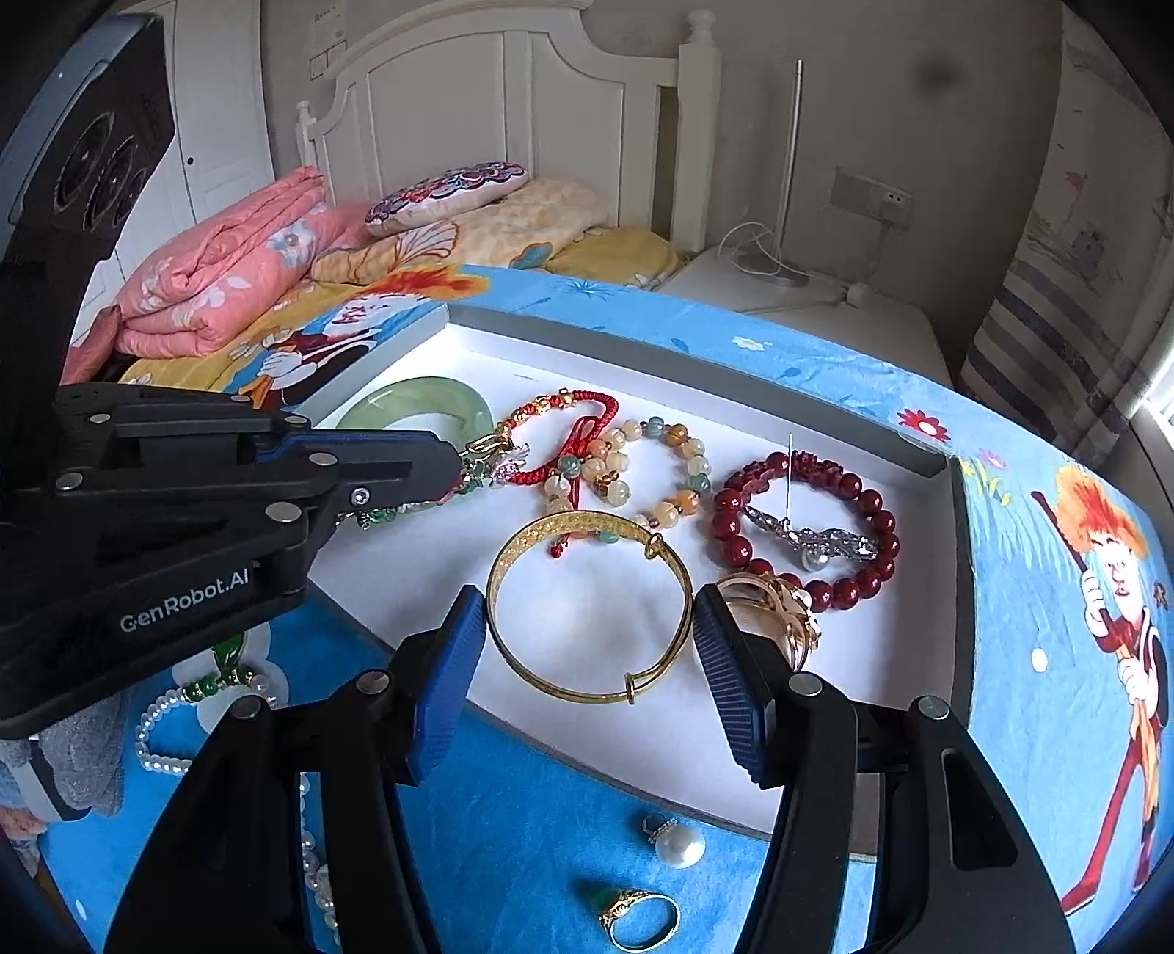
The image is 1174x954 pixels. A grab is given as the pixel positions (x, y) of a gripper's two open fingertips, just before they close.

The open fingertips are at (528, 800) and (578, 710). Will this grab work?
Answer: Yes

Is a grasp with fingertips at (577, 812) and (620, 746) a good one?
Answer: Yes

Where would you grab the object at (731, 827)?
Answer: [[579, 817], [621, 743]]

